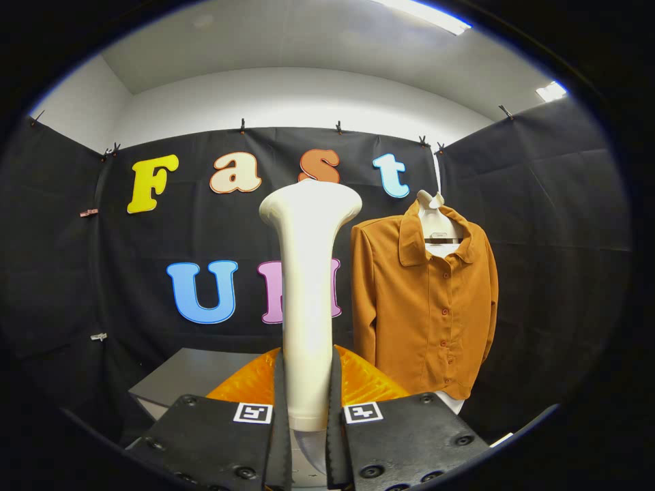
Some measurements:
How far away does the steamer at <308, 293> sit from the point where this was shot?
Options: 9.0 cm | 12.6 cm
12.6 cm
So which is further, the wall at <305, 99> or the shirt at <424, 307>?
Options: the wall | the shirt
the wall
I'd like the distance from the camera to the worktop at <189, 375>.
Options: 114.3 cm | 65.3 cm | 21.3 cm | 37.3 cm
37.3 cm
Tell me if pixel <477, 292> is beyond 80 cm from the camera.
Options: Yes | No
No
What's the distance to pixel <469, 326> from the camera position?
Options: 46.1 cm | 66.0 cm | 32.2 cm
46.1 cm
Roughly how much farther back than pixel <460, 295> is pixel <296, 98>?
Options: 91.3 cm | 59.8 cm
59.8 cm
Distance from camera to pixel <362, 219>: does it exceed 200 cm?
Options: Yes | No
No
